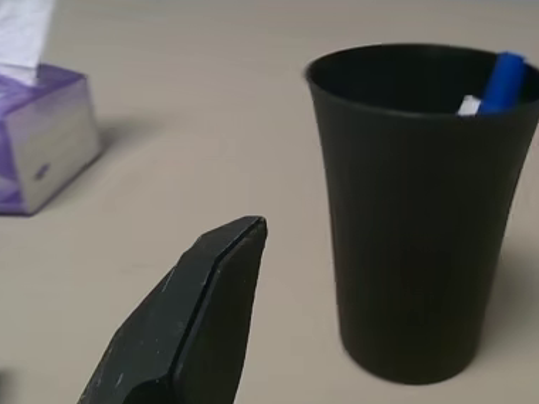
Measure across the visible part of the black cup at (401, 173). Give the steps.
Physical size ≈ 12.8 cm
Edges: (349, 353), (439, 45)
Size in the image = √((439 − 349)² + (353 − 45)²) = 321 px
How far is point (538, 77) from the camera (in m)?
0.188
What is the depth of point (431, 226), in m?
0.178
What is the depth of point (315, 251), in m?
0.296
